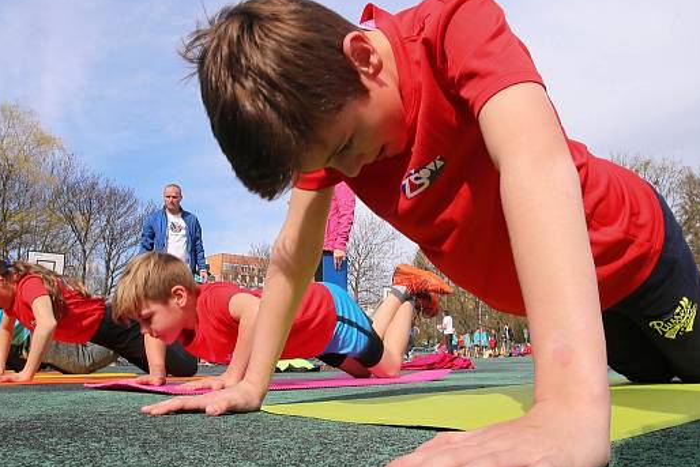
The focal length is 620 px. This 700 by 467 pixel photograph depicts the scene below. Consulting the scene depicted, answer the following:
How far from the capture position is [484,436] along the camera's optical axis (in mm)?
907

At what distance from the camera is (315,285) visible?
4748 mm

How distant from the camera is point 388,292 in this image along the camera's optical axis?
21.3ft

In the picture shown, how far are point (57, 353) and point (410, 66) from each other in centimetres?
795

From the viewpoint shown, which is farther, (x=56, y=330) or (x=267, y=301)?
(x=56, y=330)

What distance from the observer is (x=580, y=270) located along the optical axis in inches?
40.1

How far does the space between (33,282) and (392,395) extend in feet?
12.8

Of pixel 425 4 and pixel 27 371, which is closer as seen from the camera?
pixel 425 4

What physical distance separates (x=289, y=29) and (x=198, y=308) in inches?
126

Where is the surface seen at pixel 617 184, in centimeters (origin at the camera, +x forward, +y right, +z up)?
(206, 90, 16)

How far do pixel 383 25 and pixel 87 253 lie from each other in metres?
25.9

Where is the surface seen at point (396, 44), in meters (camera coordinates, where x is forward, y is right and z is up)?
(1.56, 0.12, 0.47)

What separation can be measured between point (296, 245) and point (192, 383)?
2.17 m

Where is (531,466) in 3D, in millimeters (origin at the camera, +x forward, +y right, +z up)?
(837, 251, -321)

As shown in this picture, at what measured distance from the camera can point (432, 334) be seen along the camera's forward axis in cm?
3710

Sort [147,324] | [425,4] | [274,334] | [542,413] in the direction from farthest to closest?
[147,324]
[274,334]
[425,4]
[542,413]

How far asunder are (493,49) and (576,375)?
704mm

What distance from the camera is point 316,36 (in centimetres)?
138

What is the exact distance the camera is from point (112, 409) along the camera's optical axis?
2388 mm

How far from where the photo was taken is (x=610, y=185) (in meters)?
2.01

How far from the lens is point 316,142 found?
4.46 ft

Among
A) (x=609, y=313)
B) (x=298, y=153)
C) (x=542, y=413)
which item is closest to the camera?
(x=542, y=413)

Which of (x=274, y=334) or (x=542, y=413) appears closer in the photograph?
(x=542, y=413)
